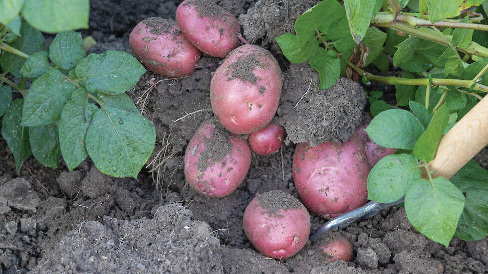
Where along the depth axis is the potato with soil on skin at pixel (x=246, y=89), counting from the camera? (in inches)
21.5 in

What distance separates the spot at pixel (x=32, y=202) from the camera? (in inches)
22.1 in

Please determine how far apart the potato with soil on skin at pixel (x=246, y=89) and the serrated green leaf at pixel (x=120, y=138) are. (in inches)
4.9 in

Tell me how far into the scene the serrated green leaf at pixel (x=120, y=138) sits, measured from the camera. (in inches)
21.0 in

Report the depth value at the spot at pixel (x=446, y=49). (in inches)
22.0 in

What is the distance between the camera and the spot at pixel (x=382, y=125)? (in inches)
20.0 in

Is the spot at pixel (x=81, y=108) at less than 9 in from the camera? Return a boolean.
false

